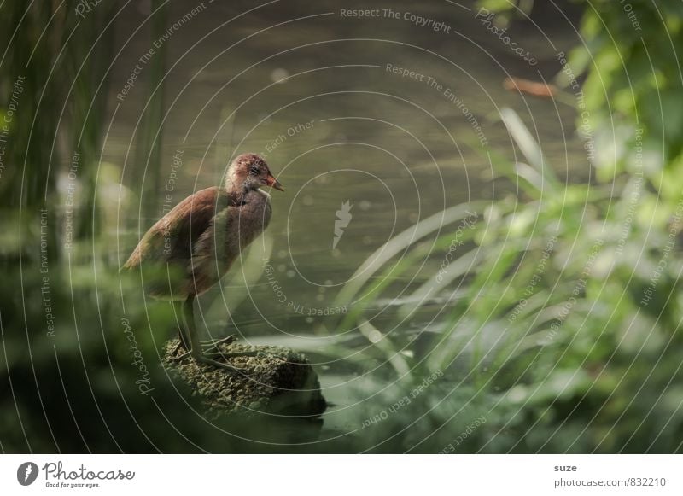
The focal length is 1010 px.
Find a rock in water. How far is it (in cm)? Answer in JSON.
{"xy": [255, 383], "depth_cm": 113.3}
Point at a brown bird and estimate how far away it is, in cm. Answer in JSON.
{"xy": [204, 246], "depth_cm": 111.3}
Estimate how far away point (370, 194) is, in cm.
115.1
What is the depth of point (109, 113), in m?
1.131
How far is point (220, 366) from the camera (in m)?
1.137
